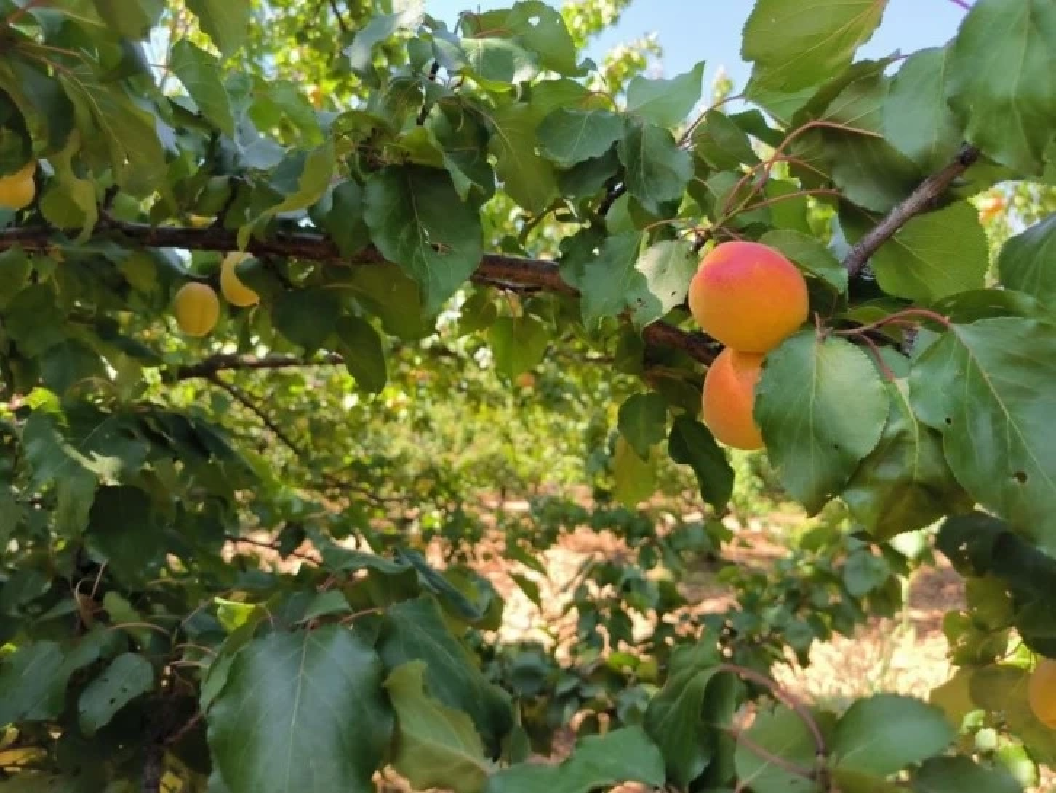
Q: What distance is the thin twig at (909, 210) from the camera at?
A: 51.2 centimetres
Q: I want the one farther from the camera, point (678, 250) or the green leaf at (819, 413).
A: point (678, 250)
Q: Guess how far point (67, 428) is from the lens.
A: 73.8 centimetres
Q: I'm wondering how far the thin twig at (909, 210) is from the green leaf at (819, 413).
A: 10.7 centimetres
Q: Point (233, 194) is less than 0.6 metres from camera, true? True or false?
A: false
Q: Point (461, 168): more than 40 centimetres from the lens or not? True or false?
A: true
